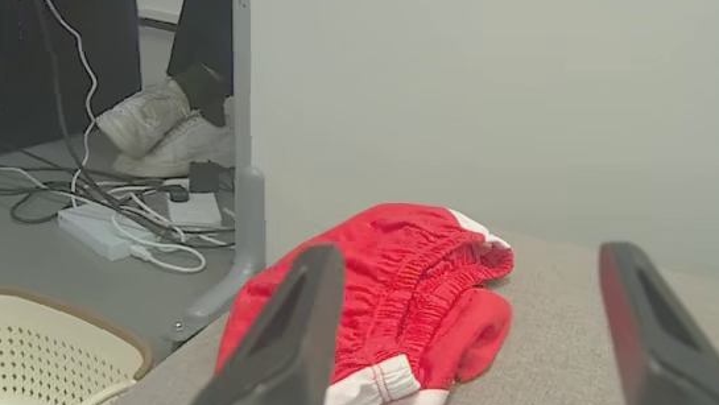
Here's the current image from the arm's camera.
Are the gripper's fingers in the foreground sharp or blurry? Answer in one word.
Blurry
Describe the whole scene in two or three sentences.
A crumpled red piece of clothing with white trim lies on a beige fabric surface, in view of a gripper's two dark fingers. Behind it is a pale panel, and to the left a cream basket sits near a grey floor with tangled cables and white power strips. Someone's feet in white shoes are visible in the background.
What distance separates the garment seen at (x=403, y=313) from the camera (centimeters)? Roughly is fine.
37 centimeters or so.
What is the depth value of point (x=314, y=209) (centimeters)? Roughly is fine.
That's 99 centimeters.
How far away does point (x=537, y=330) sit from the point where this was shot (centimeters)? Roughly is fine.
Point (x=537, y=330) sits about 39 centimeters away.
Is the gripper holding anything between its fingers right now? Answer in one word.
No
Camera-to-point (x=45, y=199) range (centimeters)? Roughly is fine.
It's roughly 154 centimeters from the lens.
